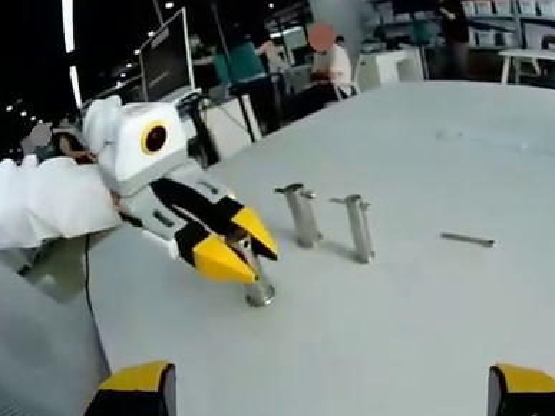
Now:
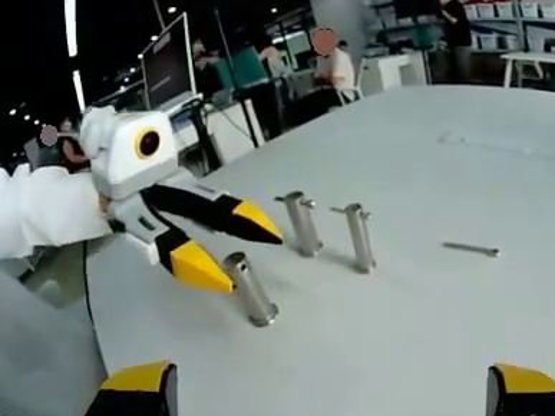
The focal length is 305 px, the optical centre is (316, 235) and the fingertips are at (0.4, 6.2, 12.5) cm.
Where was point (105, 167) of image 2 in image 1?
[111, 161]
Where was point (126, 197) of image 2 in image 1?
[136, 192]
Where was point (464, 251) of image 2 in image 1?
[460, 242]
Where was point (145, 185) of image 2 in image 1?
[153, 178]
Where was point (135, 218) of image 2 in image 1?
[150, 213]
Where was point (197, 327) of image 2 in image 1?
[197, 317]
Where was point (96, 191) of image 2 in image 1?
[105, 185]
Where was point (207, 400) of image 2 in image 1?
[207, 390]
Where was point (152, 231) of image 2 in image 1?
[171, 227]
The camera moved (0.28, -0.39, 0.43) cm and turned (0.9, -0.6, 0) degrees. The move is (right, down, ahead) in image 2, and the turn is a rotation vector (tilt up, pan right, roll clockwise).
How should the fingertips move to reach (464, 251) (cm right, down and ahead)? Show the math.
In image 1: (460, 242)
Lens distortion: too large to triangulate
Depth by eye: about 25.2 cm
Right of the camera: about 13.2 cm
Down from the camera: about 1.5 cm
From the fingertips = (right, down, depth) - fingertips = (13.2, 1.5, 25.2) - (0.4, 6.2, 12.5) = (12.8, -4.7, 12.7) cm
Between the fingers? no
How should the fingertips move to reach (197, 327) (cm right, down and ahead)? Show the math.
In image 1: (197, 317)
Lens distortion: too large to triangulate
Depth by eye: about 25.8 cm
Right of the camera: about -11.1 cm
Down from the camera: about 8.6 cm
From the fingertips = (right, down, depth) - fingertips = (-11.1, 8.6, 25.8) - (0.4, 6.2, 12.5) = (-11.5, 2.4, 13.3) cm
Between the fingers? no
